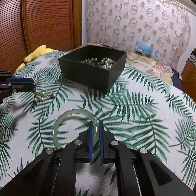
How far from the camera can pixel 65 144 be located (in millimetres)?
118

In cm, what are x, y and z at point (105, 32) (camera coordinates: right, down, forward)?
(18.1, -148.6, 169.7)

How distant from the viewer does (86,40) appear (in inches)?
80.84

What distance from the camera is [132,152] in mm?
69

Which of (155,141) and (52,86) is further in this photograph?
(52,86)

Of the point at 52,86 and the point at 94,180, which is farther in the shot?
the point at 52,86

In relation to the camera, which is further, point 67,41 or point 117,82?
point 67,41

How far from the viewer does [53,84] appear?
211 mm

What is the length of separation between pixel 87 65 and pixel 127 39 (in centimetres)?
198.3

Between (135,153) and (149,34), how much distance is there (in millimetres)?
2078

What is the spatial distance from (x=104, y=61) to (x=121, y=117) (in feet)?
0.61

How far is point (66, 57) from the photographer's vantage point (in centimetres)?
20.8

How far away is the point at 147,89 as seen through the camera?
20.2 cm

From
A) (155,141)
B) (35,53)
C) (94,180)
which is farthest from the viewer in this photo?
(35,53)

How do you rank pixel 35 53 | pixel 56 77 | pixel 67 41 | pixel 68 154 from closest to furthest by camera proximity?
pixel 68 154 < pixel 56 77 < pixel 35 53 < pixel 67 41

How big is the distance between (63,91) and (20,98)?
12.8cm

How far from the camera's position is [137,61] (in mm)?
1013

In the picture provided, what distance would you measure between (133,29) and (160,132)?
2.03 m

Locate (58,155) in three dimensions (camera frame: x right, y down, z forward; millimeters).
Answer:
(-34, 49, 64)

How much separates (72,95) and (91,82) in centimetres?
4.6

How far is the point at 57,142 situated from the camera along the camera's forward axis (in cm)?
11.8

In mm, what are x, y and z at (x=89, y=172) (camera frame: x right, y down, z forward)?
(-11, 97, 91)

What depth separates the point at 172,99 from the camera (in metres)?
0.18
